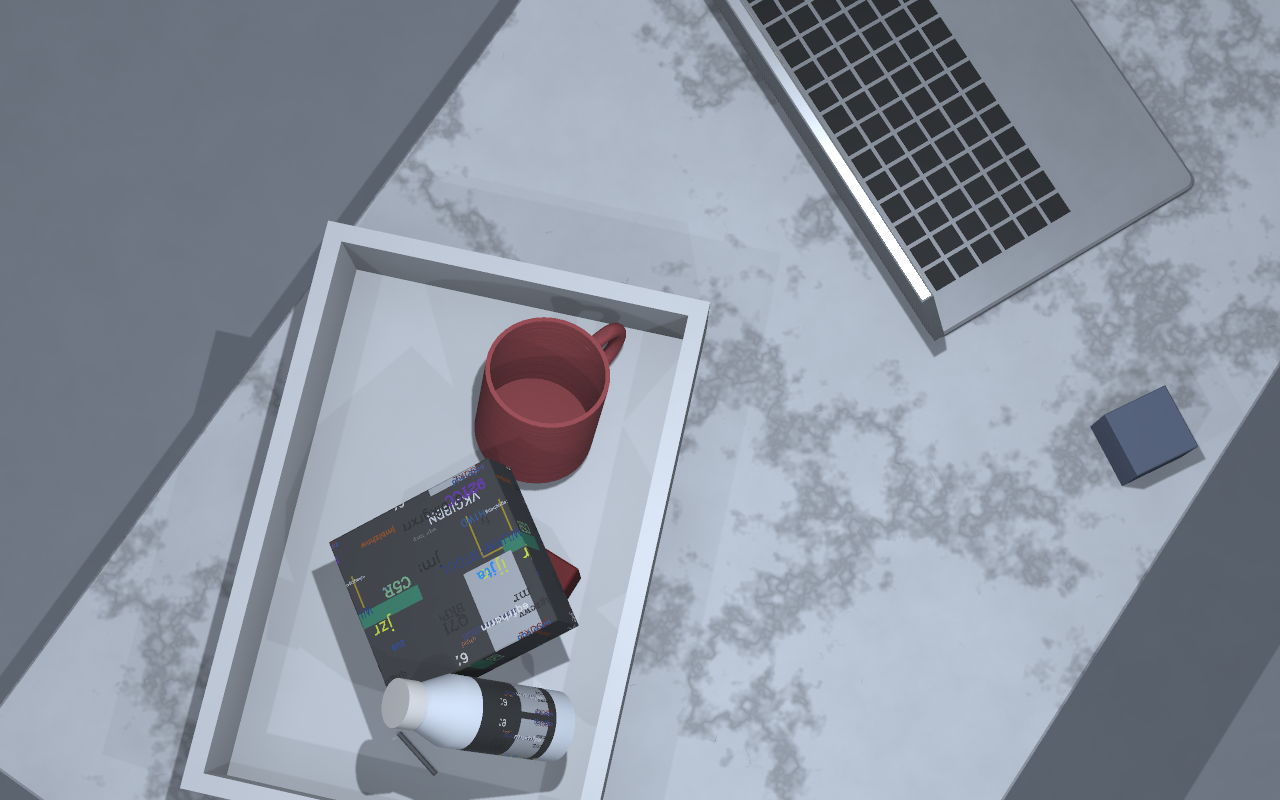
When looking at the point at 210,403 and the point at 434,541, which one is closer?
the point at 434,541

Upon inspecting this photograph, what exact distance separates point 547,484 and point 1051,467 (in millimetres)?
346

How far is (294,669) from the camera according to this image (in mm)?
1355

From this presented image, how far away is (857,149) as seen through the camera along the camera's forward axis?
1.414 meters

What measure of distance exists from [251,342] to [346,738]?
978mm

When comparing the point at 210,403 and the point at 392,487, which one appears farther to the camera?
the point at 210,403

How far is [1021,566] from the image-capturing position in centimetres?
136.9

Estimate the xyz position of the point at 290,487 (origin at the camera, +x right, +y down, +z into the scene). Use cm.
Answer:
(-23.3, 5.8, 134.6)

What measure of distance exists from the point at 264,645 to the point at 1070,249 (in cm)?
61.6

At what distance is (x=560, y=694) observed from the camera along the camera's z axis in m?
1.276

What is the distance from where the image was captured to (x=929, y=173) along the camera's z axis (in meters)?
1.412

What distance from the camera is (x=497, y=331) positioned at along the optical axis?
1.400 m

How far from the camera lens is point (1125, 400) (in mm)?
1391

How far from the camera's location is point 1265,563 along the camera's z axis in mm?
2195

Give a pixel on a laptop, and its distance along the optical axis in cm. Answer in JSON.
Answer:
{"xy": [964, 136], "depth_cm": 141.6}

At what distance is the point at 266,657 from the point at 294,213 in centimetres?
100.8

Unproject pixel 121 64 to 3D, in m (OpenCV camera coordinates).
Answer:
(-0.595, -0.385, 2.314)

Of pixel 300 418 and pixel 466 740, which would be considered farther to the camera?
pixel 300 418
